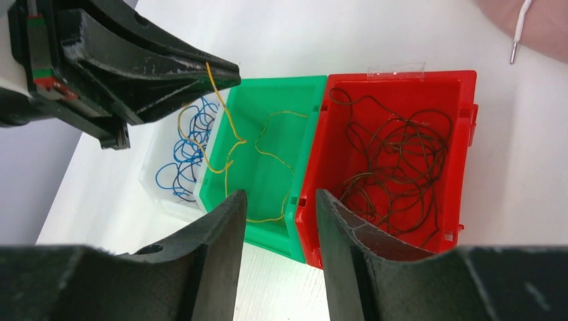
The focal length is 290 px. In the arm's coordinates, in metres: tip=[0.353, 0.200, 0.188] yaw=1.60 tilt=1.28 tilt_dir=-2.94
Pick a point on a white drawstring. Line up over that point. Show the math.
White drawstring: at (521, 16)
Spot straight below the gripper: (366, 229)
Gap right in the picture ≈ 0.161 m
Gap up in the picture ≈ 0.174 m
Picture right, in the arm's axes = (cos(yaw), sin(yaw)) = (cos(1.60), sin(1.60)) = (-0.029, 1.000)
Picture up, in the arm's axes = (-sin(yaw), cos(yaw)) = (-1.000, -0.029)
Move = gap right * picture right + gap up * picture up = 0.161 * (-0.029, 1.000) + 0.174 * (-1.000, -0.029) = (-0.179, 0.156) m
New position = tip + move = (0.353, 0.200) + (-0.179, 0.156) = (0.174, 0.356) m
Distance to move = sqrt((-0.179)^2 + 0.156^2) = 0.237 m
Lined up to begin with (within 0.02 m)? 0.237 >= 0.02, so no
